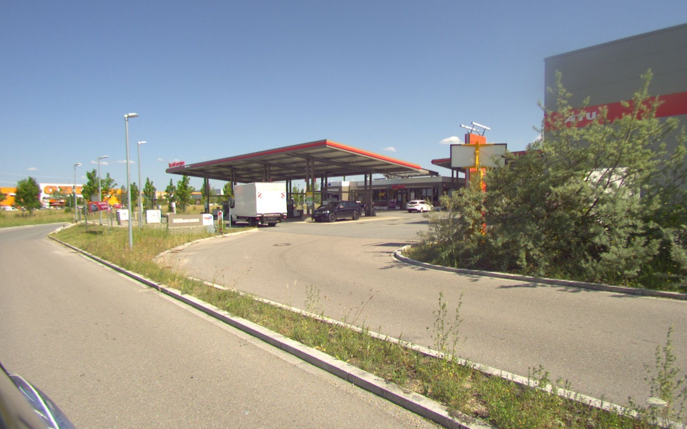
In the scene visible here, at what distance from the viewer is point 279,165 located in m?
41.2

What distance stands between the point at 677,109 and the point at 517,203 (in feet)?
50.7

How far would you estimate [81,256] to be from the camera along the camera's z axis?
16.0 m

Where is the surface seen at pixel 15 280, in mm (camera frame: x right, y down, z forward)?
(-8468, 1669, 9866)

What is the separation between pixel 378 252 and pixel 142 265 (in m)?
6.99

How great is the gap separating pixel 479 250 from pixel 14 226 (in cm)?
5373

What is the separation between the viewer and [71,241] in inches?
950

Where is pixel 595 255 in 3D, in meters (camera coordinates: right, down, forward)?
(4.72, 0.74, 7.10)

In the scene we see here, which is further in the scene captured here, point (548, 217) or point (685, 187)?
point (548, 217)

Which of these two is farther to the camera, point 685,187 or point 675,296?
point 685,187

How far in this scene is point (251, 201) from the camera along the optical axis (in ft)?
88.7

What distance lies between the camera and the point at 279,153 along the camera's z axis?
1298 inches

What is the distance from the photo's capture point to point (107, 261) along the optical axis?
12.9 meters

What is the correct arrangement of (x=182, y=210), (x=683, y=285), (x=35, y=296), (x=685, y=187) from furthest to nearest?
(x=182, y=210), (x=35, y=296), (x=685, y=187), (x=683, y=285)

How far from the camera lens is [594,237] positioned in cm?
774

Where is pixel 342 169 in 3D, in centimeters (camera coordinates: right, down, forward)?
(-16, -474, 4141)

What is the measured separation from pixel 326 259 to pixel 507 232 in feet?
18.3

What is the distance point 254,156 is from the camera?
35691 mm

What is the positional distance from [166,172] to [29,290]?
46341mm

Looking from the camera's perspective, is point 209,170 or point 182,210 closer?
point 209,170

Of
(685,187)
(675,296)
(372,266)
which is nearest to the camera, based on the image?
(675,296)

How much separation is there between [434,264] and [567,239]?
290cm

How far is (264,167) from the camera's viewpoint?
39840mm
